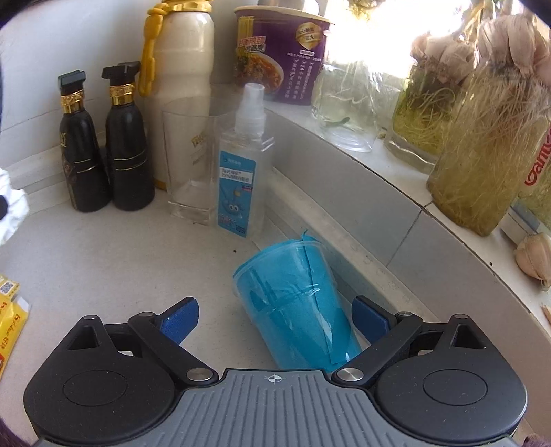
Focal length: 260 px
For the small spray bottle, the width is 4.2 cm.
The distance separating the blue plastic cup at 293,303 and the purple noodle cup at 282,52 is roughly 22.8 cm.
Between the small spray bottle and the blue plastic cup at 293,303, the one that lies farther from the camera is the small spray bottle.
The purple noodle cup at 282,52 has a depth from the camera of 20.1 cm.
